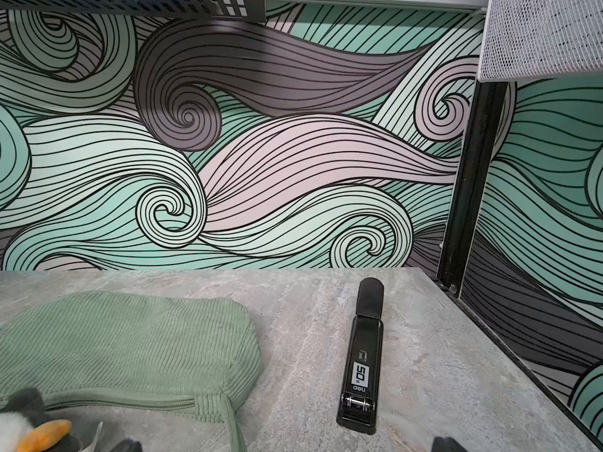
Range to the spot at [99, 133]? Answer: 44.6 cm.
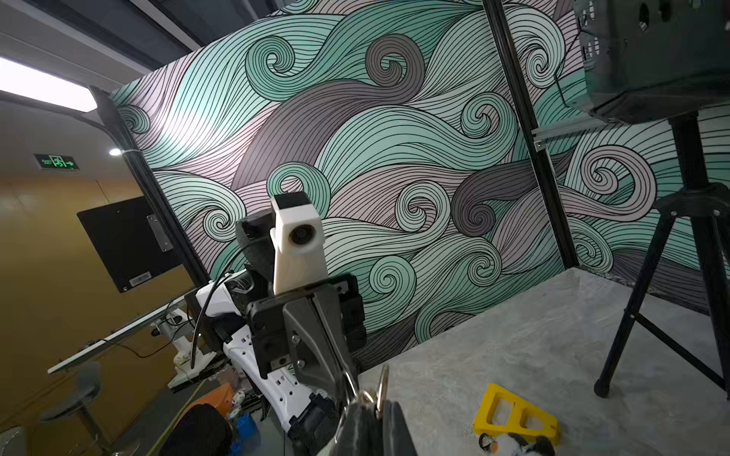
Range to the spot at [281, 361]? Answer: 23.0 cm.
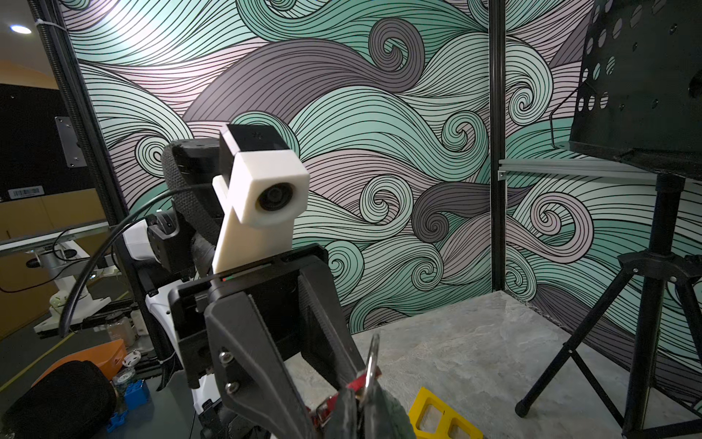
Range to the spot at [305, 297]? Answer: 15.0 cm.
